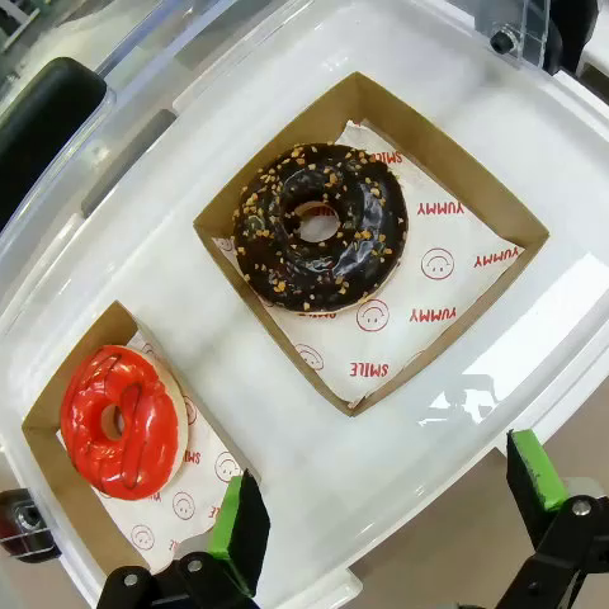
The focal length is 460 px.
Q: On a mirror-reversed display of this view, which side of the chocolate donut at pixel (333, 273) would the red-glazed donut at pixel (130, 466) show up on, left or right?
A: right
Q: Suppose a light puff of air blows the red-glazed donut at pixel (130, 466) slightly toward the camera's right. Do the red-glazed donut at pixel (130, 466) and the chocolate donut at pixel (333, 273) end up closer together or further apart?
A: closer together
